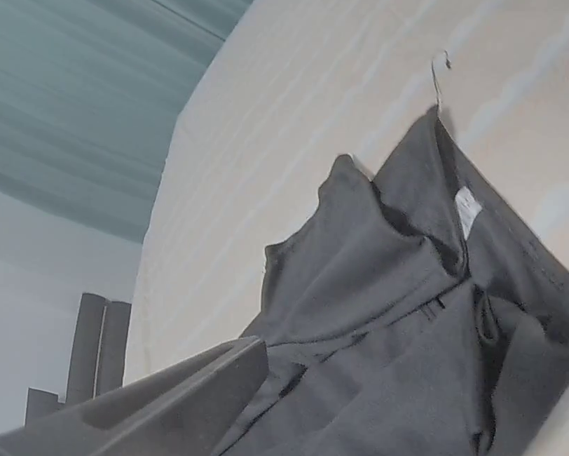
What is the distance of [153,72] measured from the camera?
1770mm

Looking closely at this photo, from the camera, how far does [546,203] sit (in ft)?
0.47

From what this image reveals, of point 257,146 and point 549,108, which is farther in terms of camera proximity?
point 257,146

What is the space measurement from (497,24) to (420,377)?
0.23 metres

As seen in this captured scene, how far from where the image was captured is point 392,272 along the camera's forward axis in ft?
0.72

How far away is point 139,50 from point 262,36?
1163 mm

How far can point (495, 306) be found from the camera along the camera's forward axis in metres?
0.14

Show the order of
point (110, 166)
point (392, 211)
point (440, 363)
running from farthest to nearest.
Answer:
point (110, 166), point (392, 211), point (440, 363)

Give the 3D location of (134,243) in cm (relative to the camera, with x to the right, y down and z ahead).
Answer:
(-114.3, 13.3, 287.5)

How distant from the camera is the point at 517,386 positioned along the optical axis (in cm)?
11.5

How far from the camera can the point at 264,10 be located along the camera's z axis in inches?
37.24

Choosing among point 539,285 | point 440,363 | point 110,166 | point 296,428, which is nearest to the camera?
point 539,285

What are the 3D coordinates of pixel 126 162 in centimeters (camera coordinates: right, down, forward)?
(-97.5, -36.0, 224.7)

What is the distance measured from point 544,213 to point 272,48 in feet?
2.13

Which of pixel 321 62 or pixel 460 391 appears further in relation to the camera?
pixel 321 62

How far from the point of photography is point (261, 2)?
1.07m

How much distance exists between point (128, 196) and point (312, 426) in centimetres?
248.8

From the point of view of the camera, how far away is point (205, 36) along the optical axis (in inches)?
63.47

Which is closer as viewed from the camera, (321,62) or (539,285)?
(539,285)

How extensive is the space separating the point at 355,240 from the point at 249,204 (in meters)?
0.27

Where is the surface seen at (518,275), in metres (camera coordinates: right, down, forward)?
(0.104, 0.026, 0.144)

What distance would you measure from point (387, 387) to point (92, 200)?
2696 mm

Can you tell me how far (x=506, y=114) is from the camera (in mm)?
175
